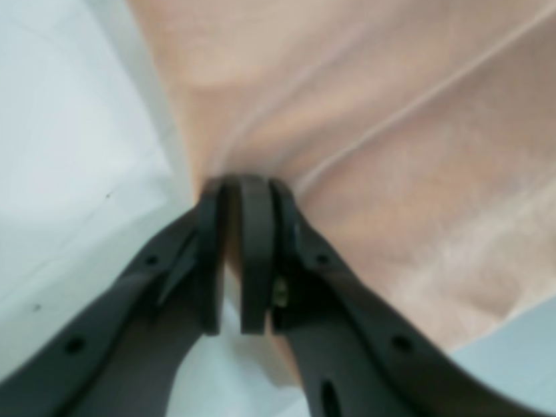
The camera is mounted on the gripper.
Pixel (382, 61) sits 0.122 m from the camera.
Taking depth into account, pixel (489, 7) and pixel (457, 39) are 0.014 m apart.
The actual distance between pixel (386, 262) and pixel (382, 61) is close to 0.065 m.
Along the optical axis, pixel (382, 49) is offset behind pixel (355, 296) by 0.047 m.
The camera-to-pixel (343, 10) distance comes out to 0.115 m.
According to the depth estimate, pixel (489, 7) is 0.127 m from the camera.
